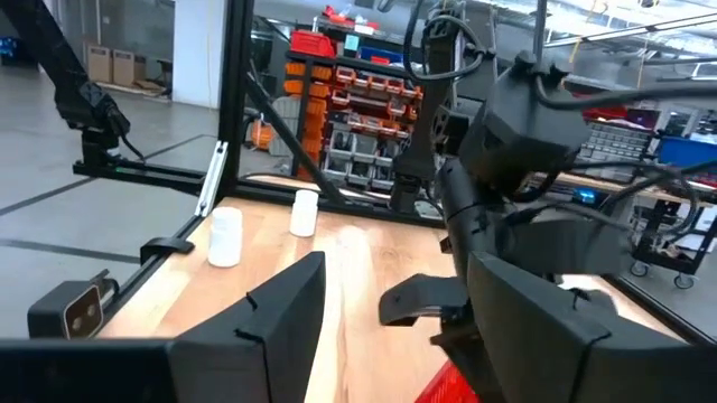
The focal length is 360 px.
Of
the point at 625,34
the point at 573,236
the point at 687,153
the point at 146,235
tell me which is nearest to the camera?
the point at 573,236

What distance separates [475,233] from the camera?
0.850 feet

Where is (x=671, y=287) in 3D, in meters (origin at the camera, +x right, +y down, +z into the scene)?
(2.591, 0.689, 2.983)

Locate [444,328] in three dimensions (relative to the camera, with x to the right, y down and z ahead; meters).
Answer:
(0.055, 0.082, 0.237)

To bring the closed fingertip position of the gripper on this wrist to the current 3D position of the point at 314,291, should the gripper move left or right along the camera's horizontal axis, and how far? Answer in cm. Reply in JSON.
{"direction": "left", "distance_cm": 2.2}

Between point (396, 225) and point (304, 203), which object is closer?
point (304, 203)

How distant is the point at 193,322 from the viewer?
0.367 meters

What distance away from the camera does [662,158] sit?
286.0 centimetres

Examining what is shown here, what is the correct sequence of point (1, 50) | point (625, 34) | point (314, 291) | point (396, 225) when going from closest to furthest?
1. point (314, 291)
2. point (396, 225)
3. point (625, 34)
4. point (1, 50)

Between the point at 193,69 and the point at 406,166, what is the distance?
5359 millimetres

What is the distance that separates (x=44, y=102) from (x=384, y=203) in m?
6.071

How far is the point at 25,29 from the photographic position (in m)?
0.602

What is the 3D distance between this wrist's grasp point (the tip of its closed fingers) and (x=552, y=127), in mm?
167

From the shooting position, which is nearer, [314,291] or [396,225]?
[314,291]

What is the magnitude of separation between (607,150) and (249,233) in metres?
2.770

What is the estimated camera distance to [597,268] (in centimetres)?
20.9

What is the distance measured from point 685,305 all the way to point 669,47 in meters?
3.034

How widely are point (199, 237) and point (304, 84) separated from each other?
2269 mm

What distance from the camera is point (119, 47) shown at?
5.069 m

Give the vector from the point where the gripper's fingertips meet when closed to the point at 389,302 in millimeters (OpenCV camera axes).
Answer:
(8, 44, 120)

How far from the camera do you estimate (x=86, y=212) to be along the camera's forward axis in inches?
91.13

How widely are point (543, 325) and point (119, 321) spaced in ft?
1.308

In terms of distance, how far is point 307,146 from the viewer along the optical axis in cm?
269.3

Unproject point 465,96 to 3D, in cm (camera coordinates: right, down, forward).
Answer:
(9.7, -9.9, 33.2)

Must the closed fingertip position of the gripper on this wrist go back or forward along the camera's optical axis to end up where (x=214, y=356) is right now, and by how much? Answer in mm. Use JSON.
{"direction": "back", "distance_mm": 66}

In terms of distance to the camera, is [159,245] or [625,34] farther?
[625,34]

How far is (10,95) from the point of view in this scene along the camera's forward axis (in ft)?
15.718
